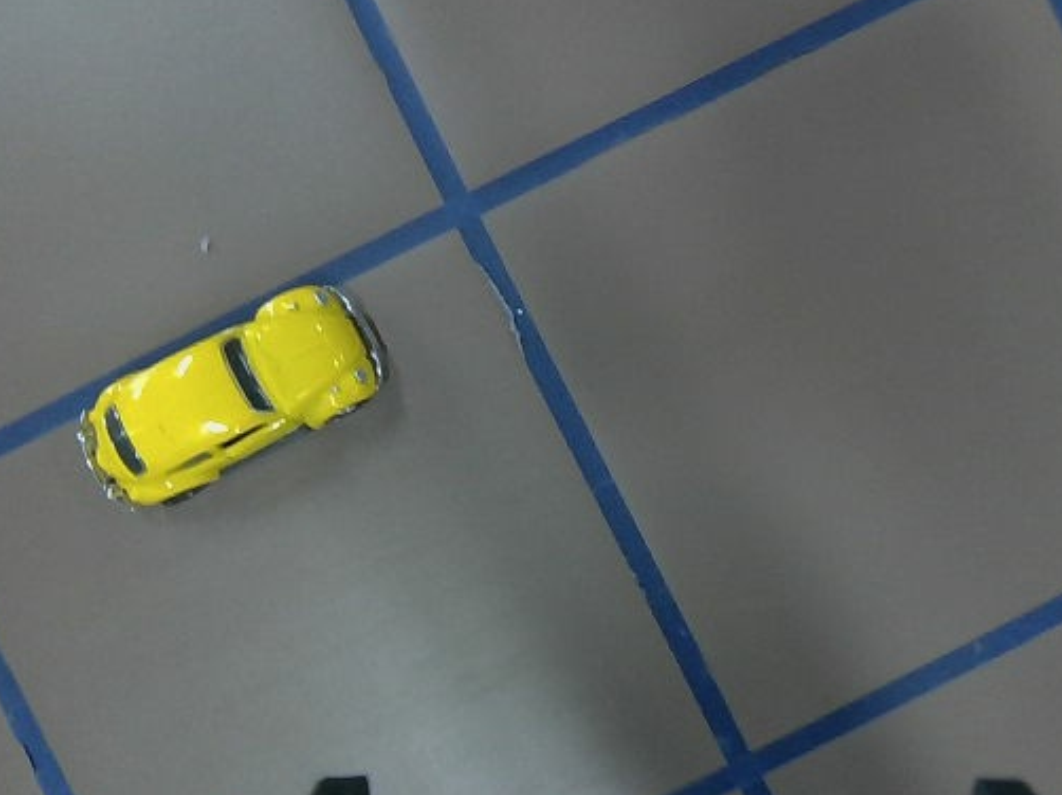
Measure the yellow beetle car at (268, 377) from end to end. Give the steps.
Actual span ~ 11.7 cm
Edges: (92, 469), (372, 323)
Span in pixels = sqrt((372 - 92)**2 + (469 - 323)**2) = 316 px
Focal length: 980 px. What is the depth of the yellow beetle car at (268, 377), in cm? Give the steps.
Distance from the camera = focal length * actual span / span in pixels = 980 * 11.7 / 316 = 36.3 cm
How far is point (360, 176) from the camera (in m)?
0.38
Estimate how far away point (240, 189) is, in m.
0.38
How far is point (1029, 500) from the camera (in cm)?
38.2
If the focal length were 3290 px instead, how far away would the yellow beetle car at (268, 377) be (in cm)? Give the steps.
Distance from the camera = focal length * actual span / span in pixels = 3290 * 11.7 / 316 = 121.8 cm
